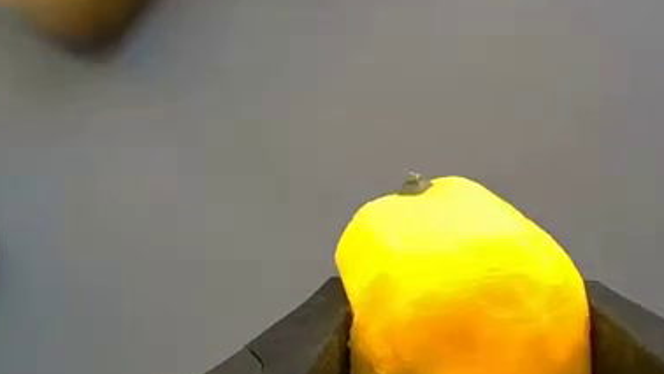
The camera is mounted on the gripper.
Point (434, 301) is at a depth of 0.087 m.
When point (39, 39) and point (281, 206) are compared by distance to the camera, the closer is point (281, 206).
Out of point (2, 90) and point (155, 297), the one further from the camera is point (2, 90).
